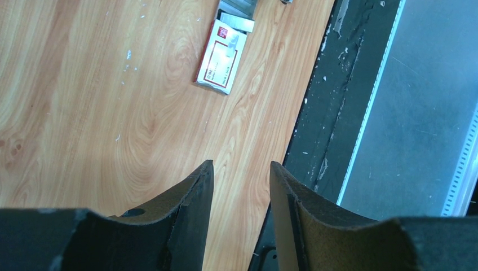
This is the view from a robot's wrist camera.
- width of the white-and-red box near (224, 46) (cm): 3.8
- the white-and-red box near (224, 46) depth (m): 0.255
